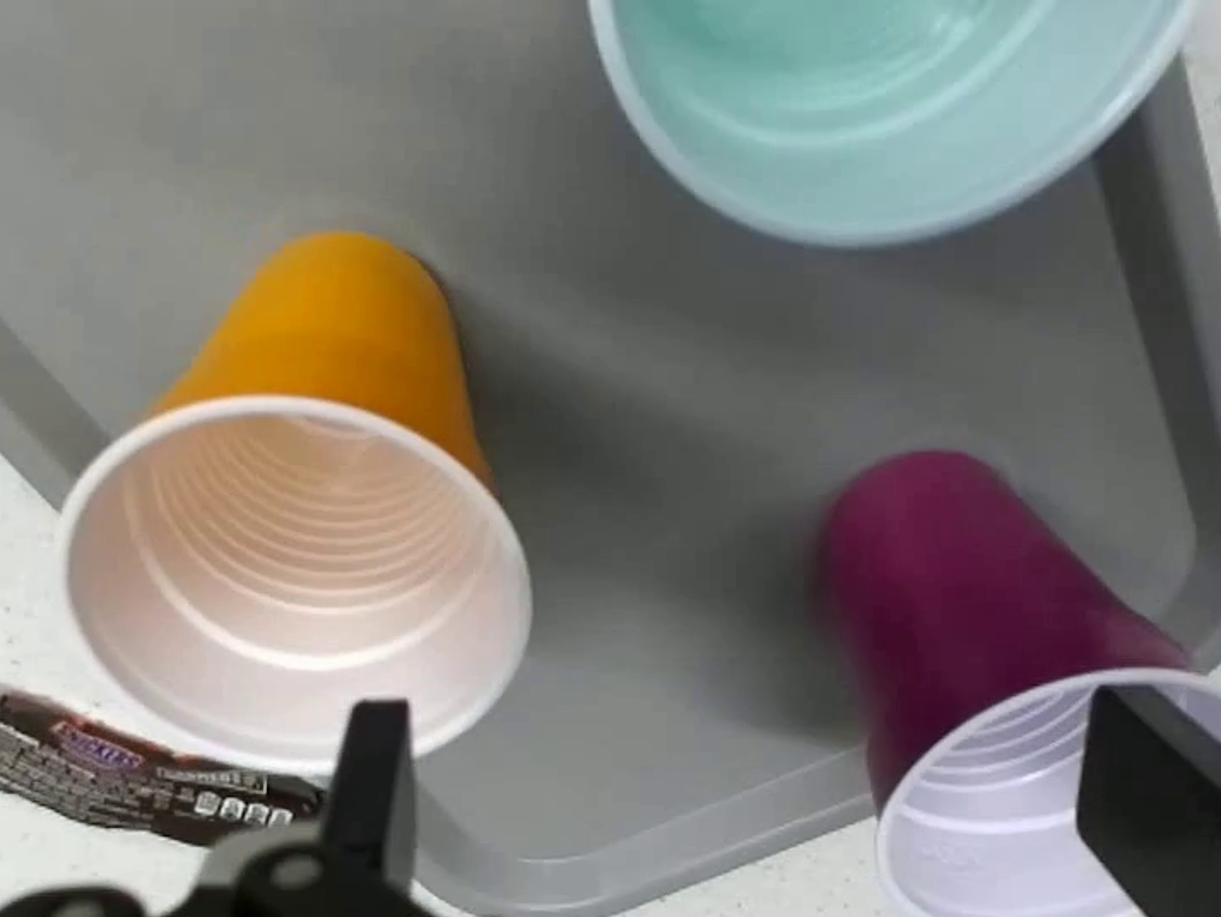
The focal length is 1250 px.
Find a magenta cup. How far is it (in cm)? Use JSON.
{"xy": [985, 630], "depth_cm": 29.3}
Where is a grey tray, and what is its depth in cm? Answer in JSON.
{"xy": [35, 165], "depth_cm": 30.9}
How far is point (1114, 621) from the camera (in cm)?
29.0
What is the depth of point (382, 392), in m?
0.23
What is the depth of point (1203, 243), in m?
0.32
